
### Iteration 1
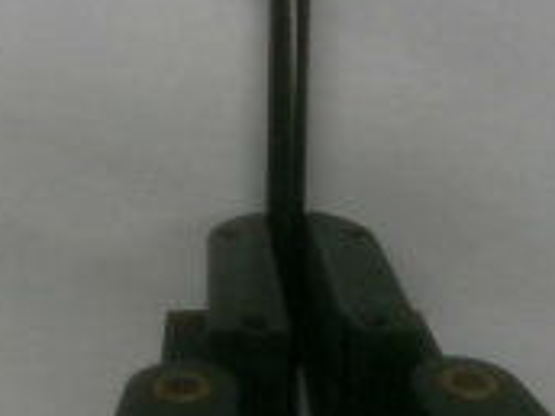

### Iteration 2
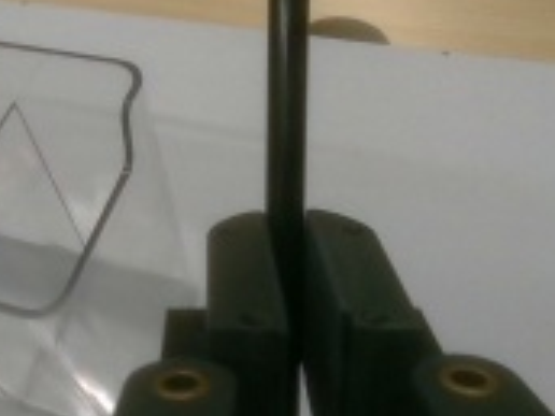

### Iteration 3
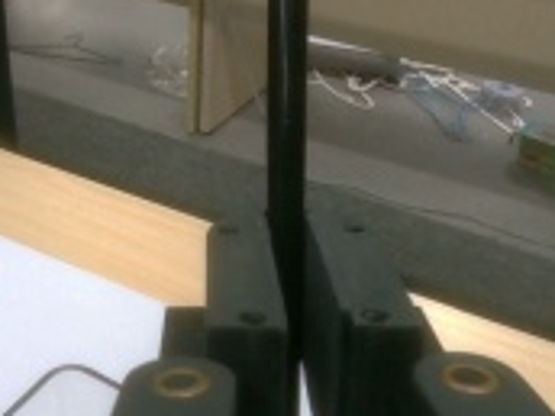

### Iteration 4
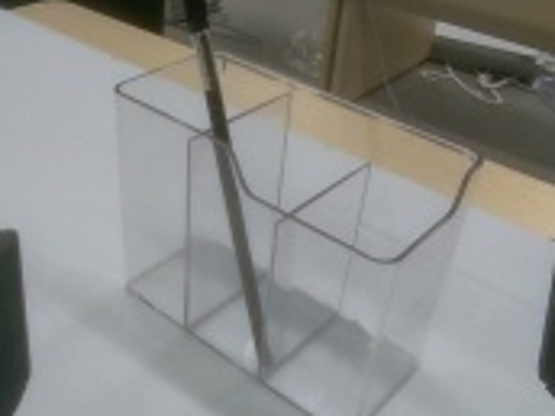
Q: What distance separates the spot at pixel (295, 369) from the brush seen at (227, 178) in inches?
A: 3.0
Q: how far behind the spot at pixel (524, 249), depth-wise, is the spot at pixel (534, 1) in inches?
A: 48.2
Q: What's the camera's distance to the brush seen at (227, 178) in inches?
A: 9.6
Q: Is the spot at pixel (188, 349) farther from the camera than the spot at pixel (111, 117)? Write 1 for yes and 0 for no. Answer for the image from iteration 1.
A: 0
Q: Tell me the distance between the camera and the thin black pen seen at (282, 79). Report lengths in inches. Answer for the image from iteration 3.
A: 3.9
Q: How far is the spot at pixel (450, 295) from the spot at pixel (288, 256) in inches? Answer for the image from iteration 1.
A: 1.3
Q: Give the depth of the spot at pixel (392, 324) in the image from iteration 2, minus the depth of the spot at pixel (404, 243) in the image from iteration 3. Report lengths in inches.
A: -59.3
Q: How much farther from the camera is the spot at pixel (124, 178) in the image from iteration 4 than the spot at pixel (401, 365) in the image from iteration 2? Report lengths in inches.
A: 8.3
